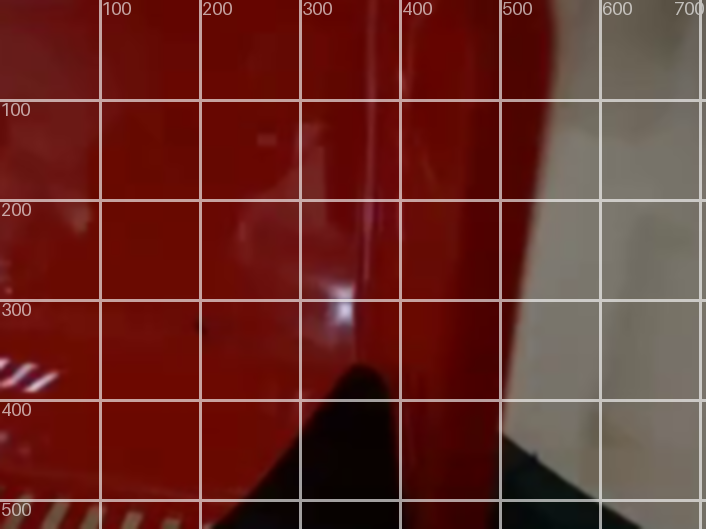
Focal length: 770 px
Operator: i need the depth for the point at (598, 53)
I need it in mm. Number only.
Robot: 401
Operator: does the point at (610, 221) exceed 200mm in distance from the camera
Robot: yes
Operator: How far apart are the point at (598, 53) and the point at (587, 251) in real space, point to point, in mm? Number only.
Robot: 105
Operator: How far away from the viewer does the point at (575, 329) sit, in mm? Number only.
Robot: 376
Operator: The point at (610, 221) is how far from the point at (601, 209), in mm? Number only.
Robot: 7
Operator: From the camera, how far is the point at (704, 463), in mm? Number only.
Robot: 358
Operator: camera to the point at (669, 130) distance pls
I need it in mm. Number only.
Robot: 389
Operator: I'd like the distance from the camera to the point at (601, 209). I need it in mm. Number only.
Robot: 386
